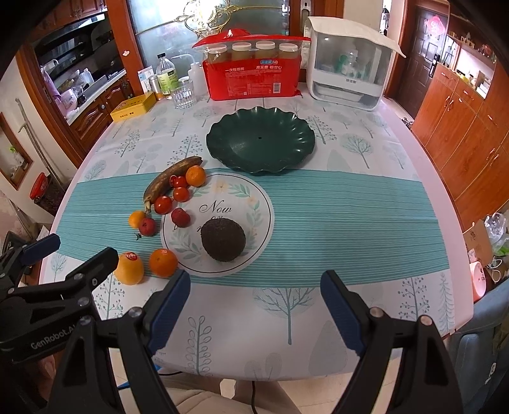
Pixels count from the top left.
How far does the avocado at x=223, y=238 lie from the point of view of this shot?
25.7 cm, roughly.
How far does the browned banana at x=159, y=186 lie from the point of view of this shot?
33.2 cm, roughly.
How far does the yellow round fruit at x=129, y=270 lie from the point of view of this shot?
24.4 cm, roughly.
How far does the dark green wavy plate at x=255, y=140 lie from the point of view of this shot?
41.6 cm, roughly.
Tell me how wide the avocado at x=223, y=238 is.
6.1 cm, roughly.
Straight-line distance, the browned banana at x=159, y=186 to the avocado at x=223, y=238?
I get 17.9 cm.
